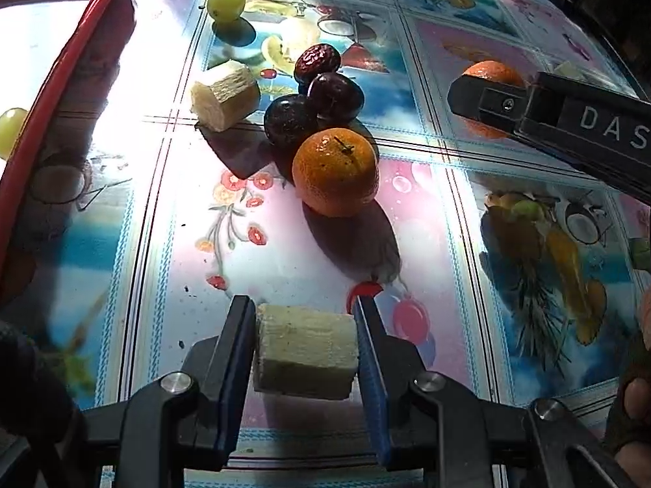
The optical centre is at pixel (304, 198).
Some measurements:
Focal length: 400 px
Relative to the camera, what is the 3D location of the banana chunk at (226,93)? Give three values in millimetres along the axes x right, y down, z forward. -34, -49, 171
Determine the vector, in millimetres, from the camera's origin to the dark plum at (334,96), with components along x right, y down, z forward. 15, -51, 189
With the camera at the origin and axes x right, y down, z forward, what are the coordinates of the green grape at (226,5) in millimetres? -47, -122, 223
